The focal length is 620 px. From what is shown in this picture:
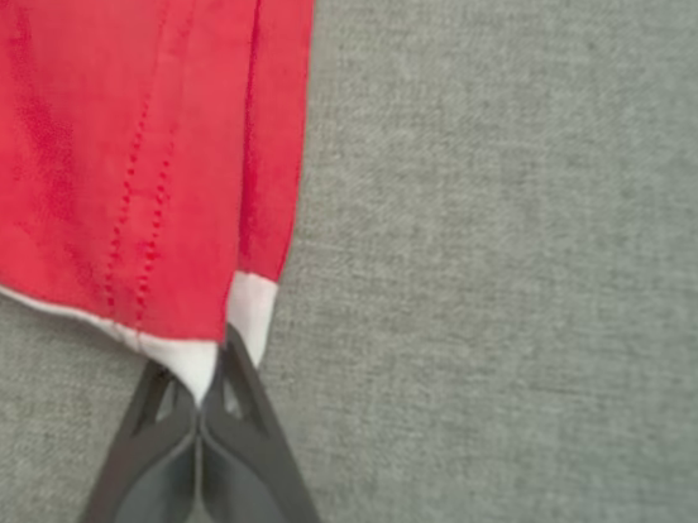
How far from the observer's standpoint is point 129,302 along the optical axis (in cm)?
9.4

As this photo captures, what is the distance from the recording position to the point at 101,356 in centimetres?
10.0

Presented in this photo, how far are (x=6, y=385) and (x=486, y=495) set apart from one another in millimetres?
77

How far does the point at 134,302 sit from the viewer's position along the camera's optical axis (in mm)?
93

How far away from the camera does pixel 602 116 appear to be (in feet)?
0.416

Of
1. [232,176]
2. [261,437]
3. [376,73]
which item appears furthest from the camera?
[376,73]

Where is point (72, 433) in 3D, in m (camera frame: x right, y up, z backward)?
(-0.043, -0.028, -0.092)

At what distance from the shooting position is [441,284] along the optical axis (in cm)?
10.9

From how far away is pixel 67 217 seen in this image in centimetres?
10.3

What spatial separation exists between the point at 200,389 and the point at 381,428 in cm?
3.2

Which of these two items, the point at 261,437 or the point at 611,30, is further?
the point at 611,30

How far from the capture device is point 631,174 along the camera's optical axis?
123 millimetres

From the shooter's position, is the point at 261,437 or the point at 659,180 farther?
the point at 659,180

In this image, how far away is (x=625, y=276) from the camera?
116 mm

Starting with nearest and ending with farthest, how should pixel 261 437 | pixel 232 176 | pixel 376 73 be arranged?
pixel 261 437 → pixel 232 176 → pixel 376 73

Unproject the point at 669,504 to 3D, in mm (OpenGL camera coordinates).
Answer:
(46, -36, -104)

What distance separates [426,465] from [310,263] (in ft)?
0.119

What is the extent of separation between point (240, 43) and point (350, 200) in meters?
0.037

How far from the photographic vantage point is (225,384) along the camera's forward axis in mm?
85

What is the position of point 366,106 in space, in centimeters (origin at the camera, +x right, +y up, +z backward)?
(0.3, 2.8, -12.2)

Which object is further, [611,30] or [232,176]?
[611,30]

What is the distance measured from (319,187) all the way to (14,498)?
0.073m

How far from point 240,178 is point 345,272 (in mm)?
23
